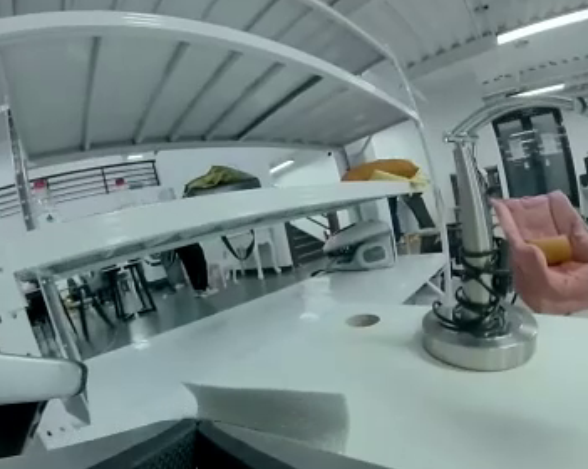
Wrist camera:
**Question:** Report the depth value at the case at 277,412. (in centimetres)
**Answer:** 17.2 cm

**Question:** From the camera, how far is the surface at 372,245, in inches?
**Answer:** 56.2 in

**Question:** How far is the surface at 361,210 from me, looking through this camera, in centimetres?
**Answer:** 191.8 cm

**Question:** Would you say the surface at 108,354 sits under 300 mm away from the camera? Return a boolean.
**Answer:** false

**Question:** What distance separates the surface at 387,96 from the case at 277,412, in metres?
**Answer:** 1.380 m

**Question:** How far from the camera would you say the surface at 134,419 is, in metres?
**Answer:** 0.206 m

